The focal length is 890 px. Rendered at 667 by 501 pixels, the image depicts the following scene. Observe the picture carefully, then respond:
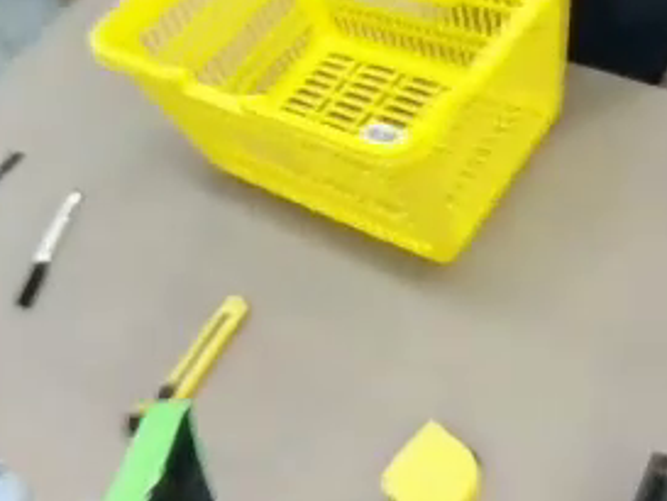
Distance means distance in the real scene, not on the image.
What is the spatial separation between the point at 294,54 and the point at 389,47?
0.322 feet

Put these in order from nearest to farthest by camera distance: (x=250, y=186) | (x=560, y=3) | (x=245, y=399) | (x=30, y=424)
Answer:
(x=560, y=3), (x=245, y=399), (x=30, y=424), (x=250, y=186)

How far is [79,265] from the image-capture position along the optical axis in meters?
0.84

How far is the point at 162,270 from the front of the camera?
808mm

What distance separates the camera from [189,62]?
79.0 centimetres

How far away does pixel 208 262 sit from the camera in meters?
0.79

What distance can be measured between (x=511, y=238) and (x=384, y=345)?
134 millimetres

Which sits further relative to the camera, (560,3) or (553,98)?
(553,98)

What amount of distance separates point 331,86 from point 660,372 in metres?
0.43

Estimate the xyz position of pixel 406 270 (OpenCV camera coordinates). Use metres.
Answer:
(0.059, 0.016, 0.721)

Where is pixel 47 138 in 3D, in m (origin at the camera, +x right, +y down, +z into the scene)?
(-0.329, -0.122, 0.981)

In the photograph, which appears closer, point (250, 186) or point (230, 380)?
point (230, 380)

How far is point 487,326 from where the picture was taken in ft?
2.19

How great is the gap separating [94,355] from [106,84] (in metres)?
0.37

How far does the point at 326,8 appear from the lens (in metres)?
0.88

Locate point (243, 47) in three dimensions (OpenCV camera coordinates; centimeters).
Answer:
(-8.8, -19.1, 83.2)

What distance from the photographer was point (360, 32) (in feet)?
2.86

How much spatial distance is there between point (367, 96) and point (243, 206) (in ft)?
0.52

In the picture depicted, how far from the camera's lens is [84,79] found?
1024 mm

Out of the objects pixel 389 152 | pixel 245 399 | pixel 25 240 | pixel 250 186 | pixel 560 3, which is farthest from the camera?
pixel 25 240

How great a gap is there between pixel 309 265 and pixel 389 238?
0.262 ft

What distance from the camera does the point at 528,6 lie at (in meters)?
0.58
